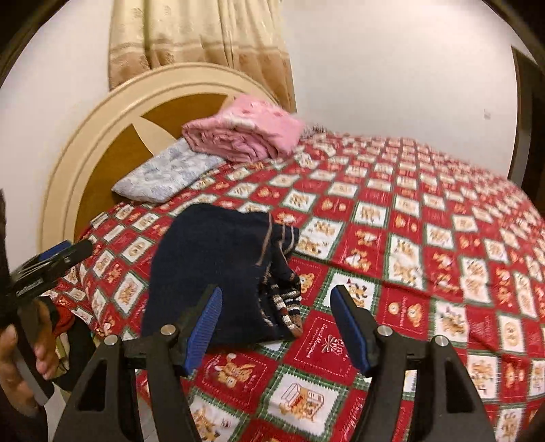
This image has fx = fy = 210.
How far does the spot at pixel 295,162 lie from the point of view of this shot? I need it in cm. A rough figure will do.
Approx. 74 cm
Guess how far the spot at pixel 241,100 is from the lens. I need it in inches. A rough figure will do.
Approx. 38 in
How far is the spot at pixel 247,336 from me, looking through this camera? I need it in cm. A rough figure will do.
Approx. 23 cm
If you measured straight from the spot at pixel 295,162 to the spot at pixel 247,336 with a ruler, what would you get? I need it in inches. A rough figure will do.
Approx. 26 in
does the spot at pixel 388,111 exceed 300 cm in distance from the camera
No
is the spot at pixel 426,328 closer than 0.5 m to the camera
Yes
